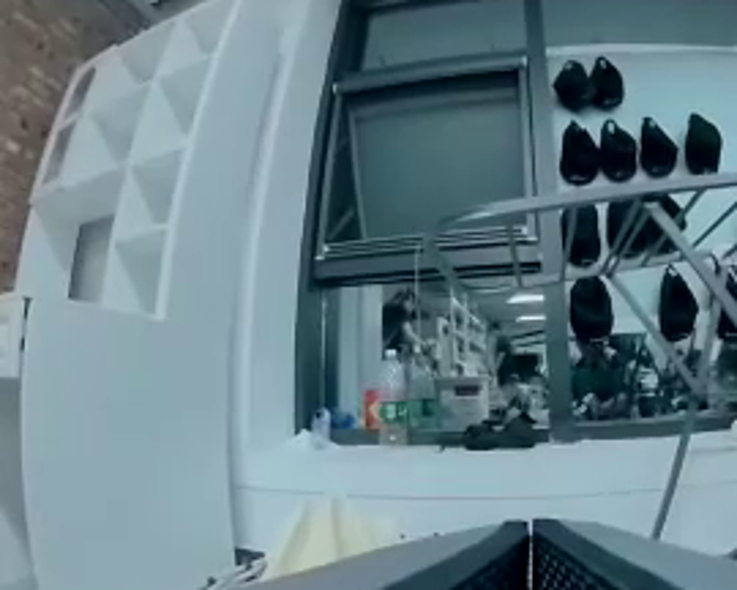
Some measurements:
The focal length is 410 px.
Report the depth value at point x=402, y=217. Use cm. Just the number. 183
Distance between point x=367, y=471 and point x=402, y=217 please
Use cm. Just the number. 107
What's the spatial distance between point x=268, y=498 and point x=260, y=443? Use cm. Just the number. 18
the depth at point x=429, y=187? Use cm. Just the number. 178
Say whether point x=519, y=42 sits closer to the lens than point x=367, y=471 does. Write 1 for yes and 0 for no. 0
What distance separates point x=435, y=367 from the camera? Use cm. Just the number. 165
